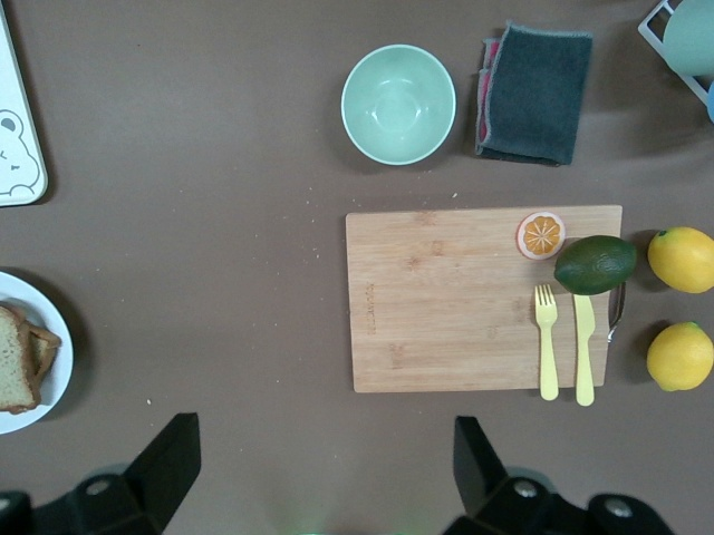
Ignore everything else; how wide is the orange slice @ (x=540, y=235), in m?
0.058 metres
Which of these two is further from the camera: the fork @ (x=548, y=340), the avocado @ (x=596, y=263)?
the fork
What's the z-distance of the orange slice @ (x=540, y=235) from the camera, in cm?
51.2 centimetres
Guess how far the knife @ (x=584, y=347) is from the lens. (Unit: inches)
21.5 inches
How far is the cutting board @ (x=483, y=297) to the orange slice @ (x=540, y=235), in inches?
3.9 inches
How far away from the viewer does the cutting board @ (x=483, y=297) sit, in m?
0.537 metres
